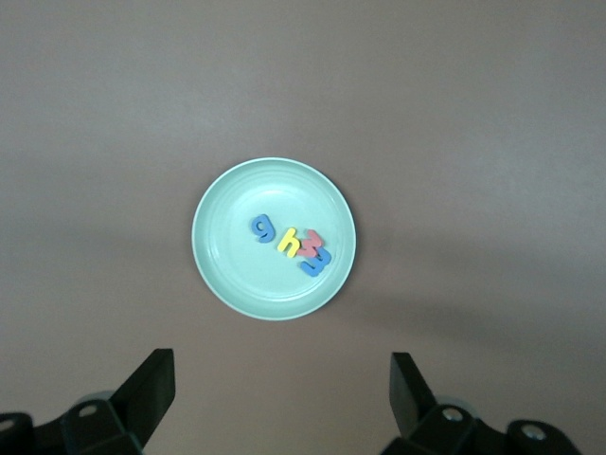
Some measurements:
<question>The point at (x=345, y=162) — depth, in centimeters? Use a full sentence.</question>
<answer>In this image, the depth of the point at (x=345, y=162) is roughly 45.2 centimeters.</answer>
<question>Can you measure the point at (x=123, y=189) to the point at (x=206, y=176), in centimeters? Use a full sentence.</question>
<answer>The point at (x=123, y=189) and the point at (x=206, y=176) are 11.2 centimeters apart.</answer>
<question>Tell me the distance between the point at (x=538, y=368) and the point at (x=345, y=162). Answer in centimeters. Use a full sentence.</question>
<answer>Measured point to point, the point at (x=538, y=368) and the point at (x=345, y=162) are 37.0 centimeters apart.</answer>
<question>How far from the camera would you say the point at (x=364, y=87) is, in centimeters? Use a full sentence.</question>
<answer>The distance from the camera to the point at (x=364, y=87) is 43.8 centimeters.</answer>
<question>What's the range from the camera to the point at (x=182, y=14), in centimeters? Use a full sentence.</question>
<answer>The z-distance from the camera to the point at (x=182, y=14) is 43.7 centimeters.</answer>
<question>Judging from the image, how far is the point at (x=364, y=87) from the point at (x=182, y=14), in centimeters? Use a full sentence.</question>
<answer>The point at (x=182, y=14) lies at a distance from the point at (x=364, y=87) of about 23.5 centimeters.</answer>
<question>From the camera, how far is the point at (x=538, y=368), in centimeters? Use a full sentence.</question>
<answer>The point at (x=538, y=368) appears at a camera distance of 47.8 centimeters.</answer>
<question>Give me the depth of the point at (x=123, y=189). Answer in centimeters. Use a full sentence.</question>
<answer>The depth of the point at (x=123, y=189) is 47.3 centimeters.</answer>
